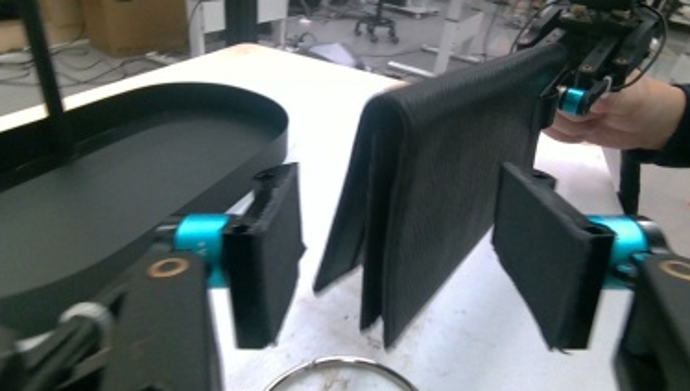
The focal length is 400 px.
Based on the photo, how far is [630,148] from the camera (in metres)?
0.359

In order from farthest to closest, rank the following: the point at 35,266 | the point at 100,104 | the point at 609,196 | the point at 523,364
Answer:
the point at 609,196 > the point at 100,104 > the point at 35,266 > the point at 523,364

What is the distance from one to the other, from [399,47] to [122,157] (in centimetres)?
319.9

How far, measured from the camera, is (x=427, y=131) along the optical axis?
5.09 inches

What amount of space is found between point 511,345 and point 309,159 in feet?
0.739

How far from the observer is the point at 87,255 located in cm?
24.4

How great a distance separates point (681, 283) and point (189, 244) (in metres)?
0.087

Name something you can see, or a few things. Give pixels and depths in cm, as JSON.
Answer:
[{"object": "wallet", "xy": [434, 179], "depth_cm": 14.5}]

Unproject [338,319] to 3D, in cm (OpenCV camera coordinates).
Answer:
(-0.3, 6.9, 22.5)

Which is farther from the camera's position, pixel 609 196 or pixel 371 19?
pixel 371 19

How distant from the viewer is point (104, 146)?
1.137ft

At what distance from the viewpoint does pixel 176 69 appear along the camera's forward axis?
0.531 m

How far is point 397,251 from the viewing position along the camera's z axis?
0.138 meters

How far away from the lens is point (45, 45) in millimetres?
275

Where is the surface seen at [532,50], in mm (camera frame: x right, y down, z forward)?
(101, -78, 209)

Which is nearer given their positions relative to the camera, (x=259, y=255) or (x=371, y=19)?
(x=259, y=255)

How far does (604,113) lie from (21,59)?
2.653 meters

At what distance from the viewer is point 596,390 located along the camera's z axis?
0.204m
